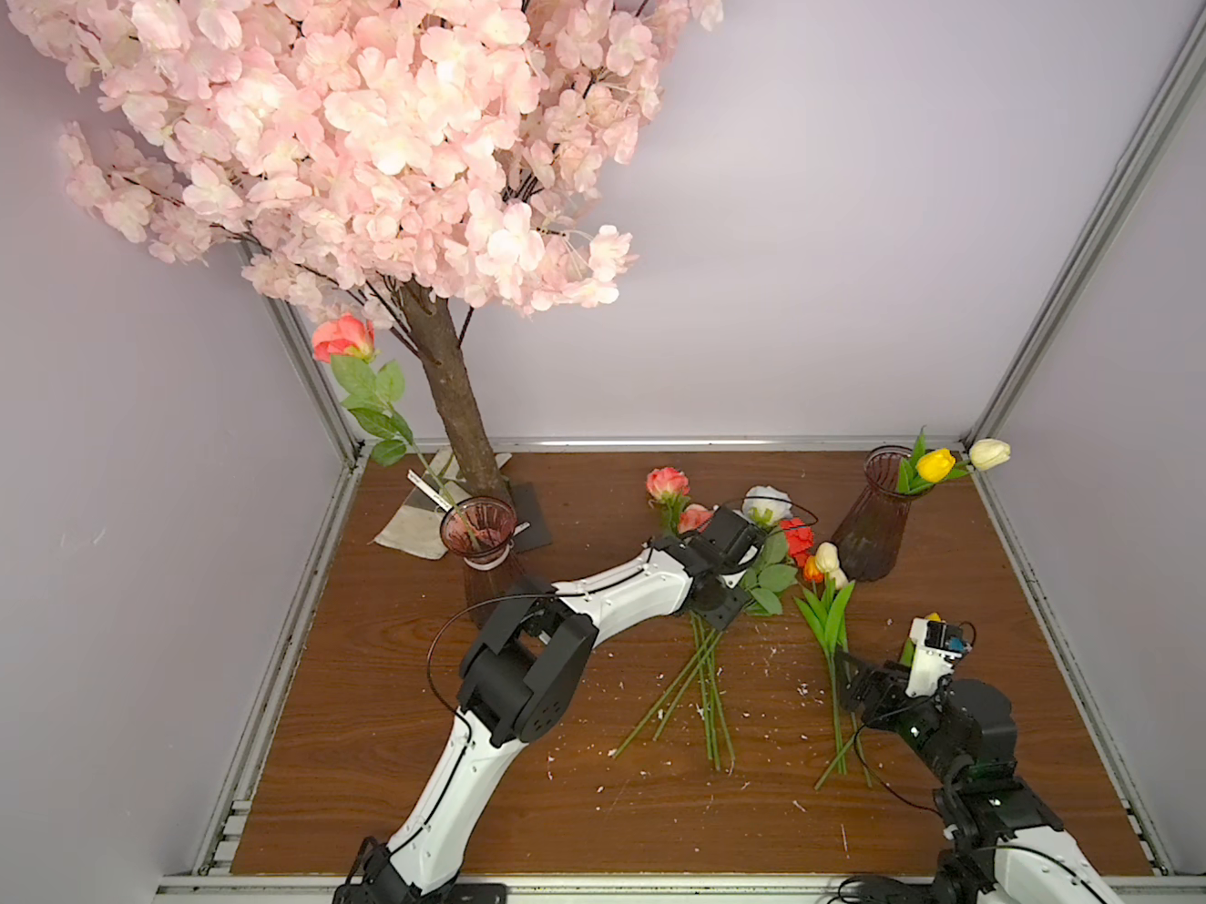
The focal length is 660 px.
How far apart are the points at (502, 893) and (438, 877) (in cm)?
15.3
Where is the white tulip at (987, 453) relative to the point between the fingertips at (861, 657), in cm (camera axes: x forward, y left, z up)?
-3.6, -14.5, 26.2
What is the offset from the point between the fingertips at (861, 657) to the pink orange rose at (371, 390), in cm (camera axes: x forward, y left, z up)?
-7.1, 60.9, 33.6
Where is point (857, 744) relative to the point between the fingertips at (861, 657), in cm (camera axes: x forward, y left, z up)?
1.3, 0.0, -11.7
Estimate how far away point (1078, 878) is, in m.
0.54
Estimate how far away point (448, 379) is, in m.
0.85
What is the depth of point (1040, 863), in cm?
56.0
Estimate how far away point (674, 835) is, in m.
0.81
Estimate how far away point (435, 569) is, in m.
1.06
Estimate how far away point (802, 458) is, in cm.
122.7
